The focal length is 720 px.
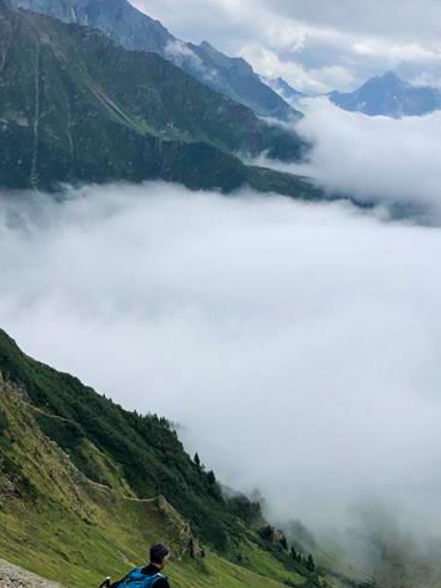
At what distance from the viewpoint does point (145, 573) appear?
47.3 ft

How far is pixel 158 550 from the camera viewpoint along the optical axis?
46.5 ft

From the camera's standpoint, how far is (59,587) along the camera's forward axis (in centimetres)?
7333

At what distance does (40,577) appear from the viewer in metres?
74.4

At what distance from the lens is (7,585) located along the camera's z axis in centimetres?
5831
